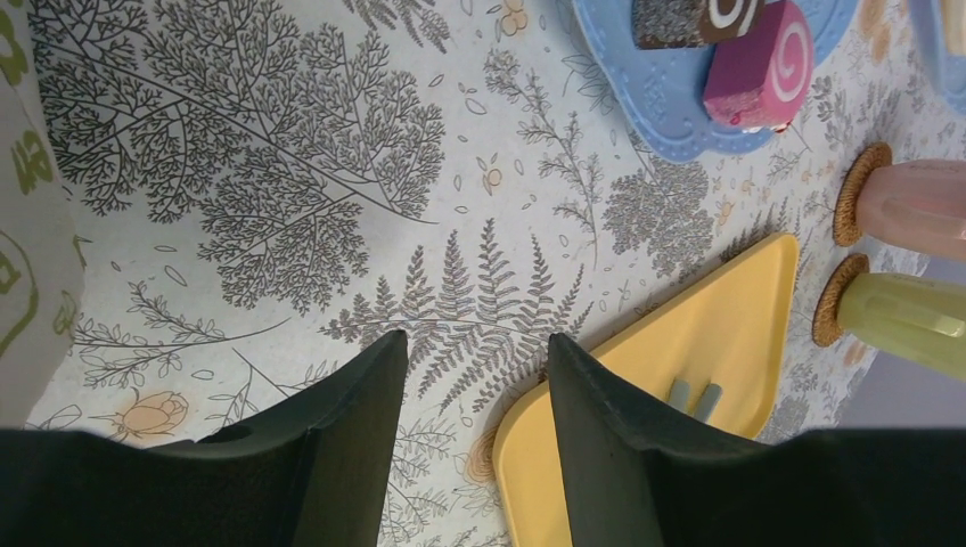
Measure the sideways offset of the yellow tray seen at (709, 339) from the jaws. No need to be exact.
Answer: About 18 cm to the right, I think.
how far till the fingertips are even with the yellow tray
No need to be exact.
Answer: The yellow tray is 13 cm ahead.
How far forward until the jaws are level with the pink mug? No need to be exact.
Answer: Roughly 22 cm.
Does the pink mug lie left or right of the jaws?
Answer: Right, no doubt.
